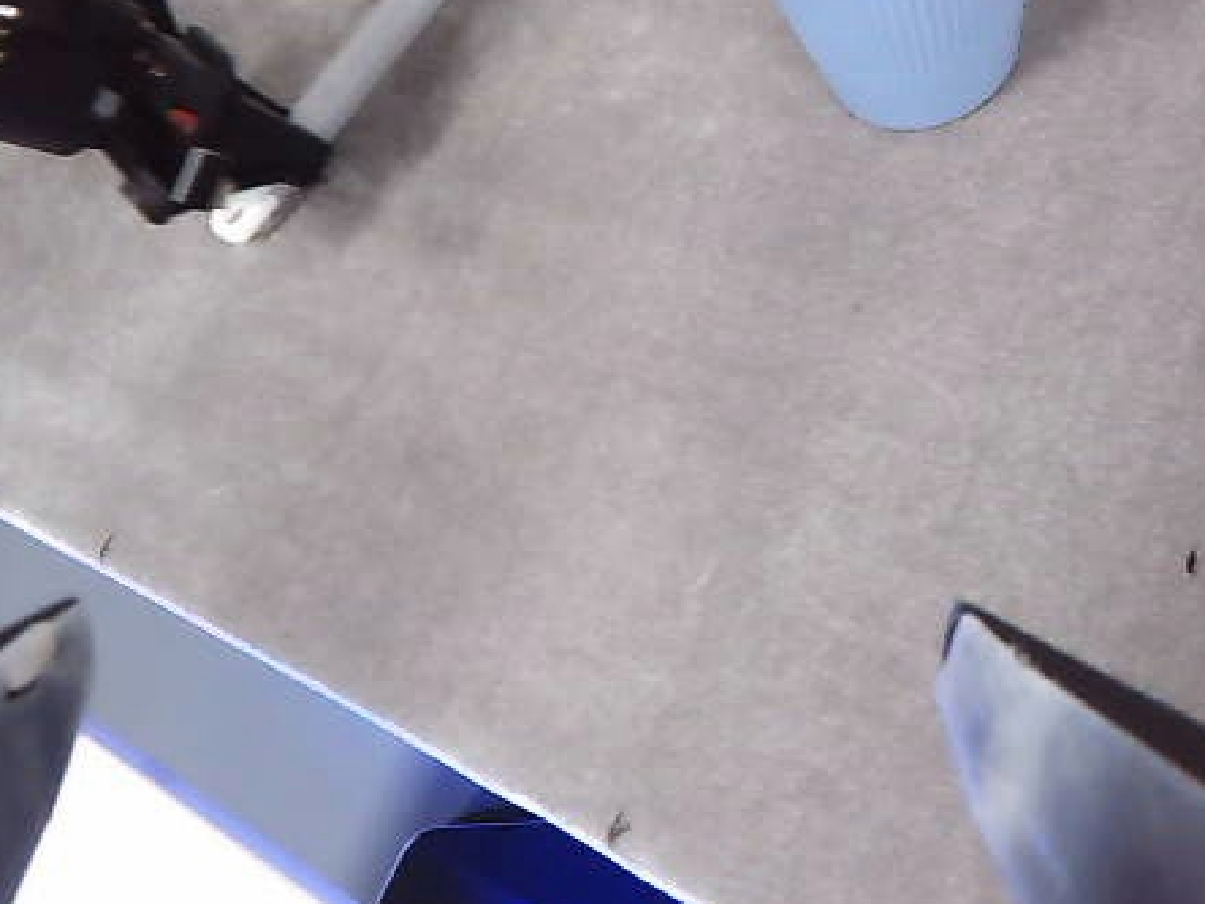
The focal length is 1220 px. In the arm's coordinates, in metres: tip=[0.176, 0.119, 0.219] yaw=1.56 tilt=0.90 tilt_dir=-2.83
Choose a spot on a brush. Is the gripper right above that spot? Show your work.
Brush: at (408, 6)
Where the gripper would land: (829, 850)
Offset right in the image ≈ -0.122 m
Offset up in the image ≈ 0.303 m
Image right, in the arm's axes = (cos(yaw), sin(yaw)) = (cos(1.56), sin(1.56)) = (0.011, 1.000)
Image up, in the arm's axes = (-sin(yaw), cos(yaw)) = (-1.000, 0.011)
Move = offset right × image right + offset up × image up = -0.122 × (0.011, 1.000) + 0.303 × (-1.000, 0.011) = (-0.304, -0.119) m
New position = tip + move = (0.176, 0.119) + (-0.304, -0.119) = (-0.128, 0.000) m
Distance to move = √((-0.304)² + (-0.119)²) = 0.326 m
Lined up (within 0.02 m)? 0.326 ≥ 0.02, so no
